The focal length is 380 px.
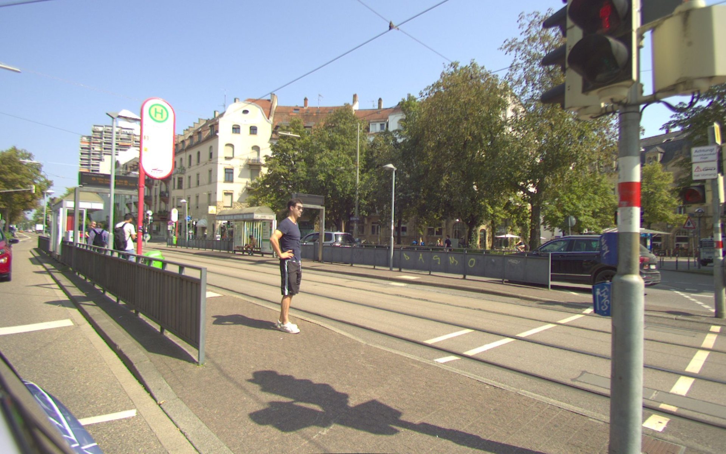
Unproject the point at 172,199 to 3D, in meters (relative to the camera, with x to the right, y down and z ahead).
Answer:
(-31.79, -4.45, 64.91)

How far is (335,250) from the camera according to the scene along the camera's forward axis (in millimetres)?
19665

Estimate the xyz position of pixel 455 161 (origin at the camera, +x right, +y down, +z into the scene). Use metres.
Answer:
(6.75, -4.29, 26.07)

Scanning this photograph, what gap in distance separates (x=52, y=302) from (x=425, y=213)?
20697 mm

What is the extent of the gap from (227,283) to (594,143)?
55.6 feet

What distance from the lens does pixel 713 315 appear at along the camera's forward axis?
28.1 feet

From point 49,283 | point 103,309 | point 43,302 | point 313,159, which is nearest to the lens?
point 103,309

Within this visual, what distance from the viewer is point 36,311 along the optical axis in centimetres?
793

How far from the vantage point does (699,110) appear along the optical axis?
1.99 meters

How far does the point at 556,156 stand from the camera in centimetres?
1625

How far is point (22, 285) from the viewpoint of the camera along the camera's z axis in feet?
39.3

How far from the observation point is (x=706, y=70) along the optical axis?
195 centimetres

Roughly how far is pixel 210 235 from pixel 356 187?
33.8m

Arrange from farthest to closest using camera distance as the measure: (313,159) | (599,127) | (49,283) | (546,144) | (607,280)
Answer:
(313,159) > (546,144) > (49,283) > (607,280) > (599,127)

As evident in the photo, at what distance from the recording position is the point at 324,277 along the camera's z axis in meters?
15.0

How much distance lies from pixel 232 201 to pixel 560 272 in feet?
162

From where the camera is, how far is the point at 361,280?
1365 cm

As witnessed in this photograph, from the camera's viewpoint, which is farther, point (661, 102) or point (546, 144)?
point (546, 144)

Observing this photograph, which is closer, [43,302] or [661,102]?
[661,102]

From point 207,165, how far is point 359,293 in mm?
52134

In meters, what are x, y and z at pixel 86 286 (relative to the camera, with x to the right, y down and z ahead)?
(-7.00, 1.54, 9.75)

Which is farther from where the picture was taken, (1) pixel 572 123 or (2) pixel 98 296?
(2) pixel 98 296

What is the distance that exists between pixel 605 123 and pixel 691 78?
46 centimetres
